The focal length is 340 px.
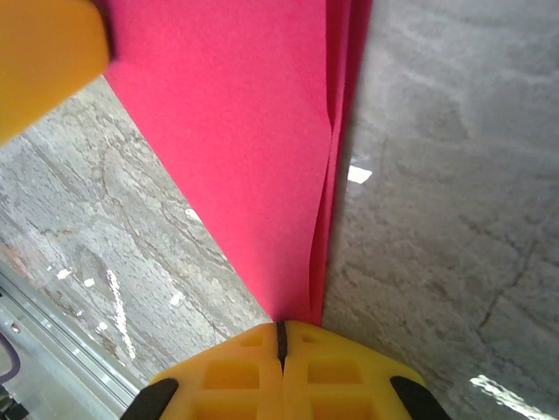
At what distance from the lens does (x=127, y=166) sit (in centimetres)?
10.2

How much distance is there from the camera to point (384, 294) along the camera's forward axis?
0.071 metres

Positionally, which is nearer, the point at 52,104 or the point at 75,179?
the point at 52,104

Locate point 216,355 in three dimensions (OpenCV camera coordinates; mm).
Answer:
(-14, 31, 72)

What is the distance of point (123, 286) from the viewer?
5.65 inches

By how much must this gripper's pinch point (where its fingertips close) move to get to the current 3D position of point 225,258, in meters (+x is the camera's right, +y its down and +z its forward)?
(-0.016, -0.022, 0.002)

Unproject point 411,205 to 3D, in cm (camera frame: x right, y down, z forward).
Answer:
(2.3, -0.1, 5.9)

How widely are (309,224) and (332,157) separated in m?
0.016

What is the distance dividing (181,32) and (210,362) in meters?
0.067

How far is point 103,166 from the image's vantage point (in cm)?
11.0

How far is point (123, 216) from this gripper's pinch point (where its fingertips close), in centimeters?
6.9

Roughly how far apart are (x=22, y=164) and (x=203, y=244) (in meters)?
0.106

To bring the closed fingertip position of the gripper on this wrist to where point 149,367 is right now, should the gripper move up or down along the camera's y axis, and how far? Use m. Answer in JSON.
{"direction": "down", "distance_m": 0.043}

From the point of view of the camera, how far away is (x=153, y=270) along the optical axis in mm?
122

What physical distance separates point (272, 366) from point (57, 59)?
0.077 m

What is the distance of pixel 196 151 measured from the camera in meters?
0.082

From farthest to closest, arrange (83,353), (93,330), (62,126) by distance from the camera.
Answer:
(83,353) → (93,330) → (62,126)

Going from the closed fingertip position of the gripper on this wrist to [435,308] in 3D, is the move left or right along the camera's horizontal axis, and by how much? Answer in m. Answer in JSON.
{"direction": "right", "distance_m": 0.029}

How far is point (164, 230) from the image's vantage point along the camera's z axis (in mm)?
106

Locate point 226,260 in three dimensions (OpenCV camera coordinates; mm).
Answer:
(-15, 14, 96)

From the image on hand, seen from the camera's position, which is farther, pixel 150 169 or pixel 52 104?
pixel 150 169

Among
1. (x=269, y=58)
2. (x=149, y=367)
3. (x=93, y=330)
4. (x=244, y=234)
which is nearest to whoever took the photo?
(x=269, y=58)

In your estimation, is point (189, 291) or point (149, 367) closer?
point (189, 291)

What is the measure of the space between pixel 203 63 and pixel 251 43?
1.3cm

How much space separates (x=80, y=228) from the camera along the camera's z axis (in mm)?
142

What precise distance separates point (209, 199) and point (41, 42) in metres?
0.047

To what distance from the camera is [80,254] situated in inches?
6.08
